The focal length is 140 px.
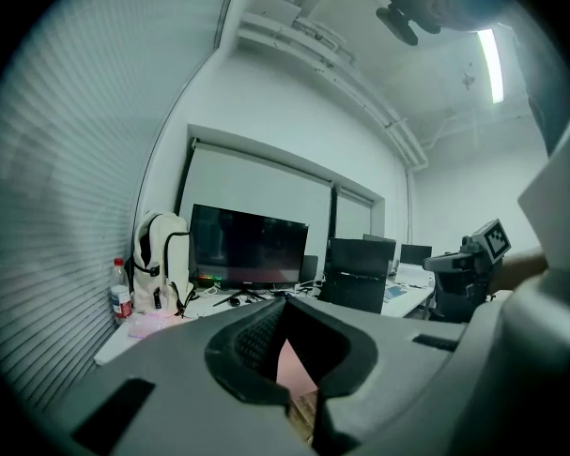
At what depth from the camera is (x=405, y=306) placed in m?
0.702

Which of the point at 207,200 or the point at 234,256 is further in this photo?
the point at 207,200

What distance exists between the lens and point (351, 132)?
1.457 meters

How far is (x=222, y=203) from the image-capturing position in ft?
3.136

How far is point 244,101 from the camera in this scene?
891 mm

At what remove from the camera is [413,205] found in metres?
2.212

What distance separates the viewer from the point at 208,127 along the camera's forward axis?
30.45 inches

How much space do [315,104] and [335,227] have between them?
135.6 cm

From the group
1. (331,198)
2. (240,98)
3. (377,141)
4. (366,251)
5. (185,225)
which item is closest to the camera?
(185,225)

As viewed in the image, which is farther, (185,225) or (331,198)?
(331,198)

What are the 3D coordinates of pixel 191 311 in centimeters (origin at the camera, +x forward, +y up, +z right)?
(48.3, -35.8, -39.7)

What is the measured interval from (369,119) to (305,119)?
136.4 centimetres

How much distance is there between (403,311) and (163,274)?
121.7 centimetres

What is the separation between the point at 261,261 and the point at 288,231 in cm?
22.0

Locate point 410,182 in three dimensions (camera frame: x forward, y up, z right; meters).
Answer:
(2.242, 0.912, 2.513)

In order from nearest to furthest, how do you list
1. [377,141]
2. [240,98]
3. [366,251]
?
1. [366,251]
2. [240,98]
3. [377,141]

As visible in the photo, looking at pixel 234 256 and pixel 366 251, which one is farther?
pixel 366 251

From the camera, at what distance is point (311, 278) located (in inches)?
40.27

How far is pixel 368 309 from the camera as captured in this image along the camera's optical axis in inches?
24.26

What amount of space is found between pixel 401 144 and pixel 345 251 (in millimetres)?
2355

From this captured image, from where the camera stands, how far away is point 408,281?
1.157 metres

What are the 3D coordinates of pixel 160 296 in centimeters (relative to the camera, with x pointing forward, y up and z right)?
(38.5, -25.3, -45.4)

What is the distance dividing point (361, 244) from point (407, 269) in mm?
1086
